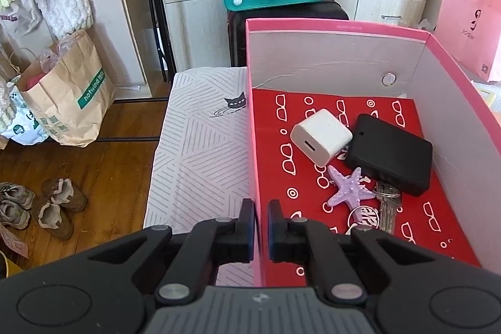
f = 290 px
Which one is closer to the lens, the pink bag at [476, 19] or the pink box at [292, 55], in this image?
the pink box
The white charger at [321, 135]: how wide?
approximately 1.6 inches
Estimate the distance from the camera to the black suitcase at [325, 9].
approximately 32.0 inches
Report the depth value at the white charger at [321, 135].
approximately 10.0 inches
